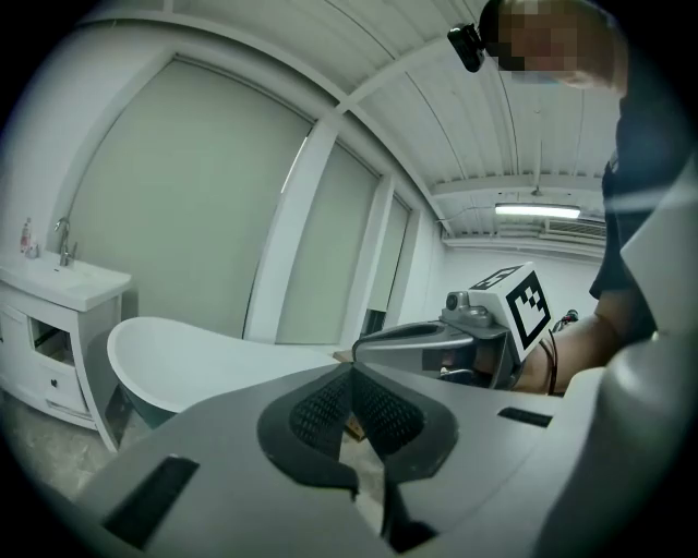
Work out which of the bathtub seen at [207, 366] and the spot at pixel [285, 284] is closer to the camera. -> Should be the bathtub seen at [207, 366].
Camera distance of the spot at pixel [445, 207] (millimetres)? -> Estimated at 2540 millimetres.
Camera distance of the spot at pixel [266, 219] (millimetres)? -> Depth: 1167 millimetres.
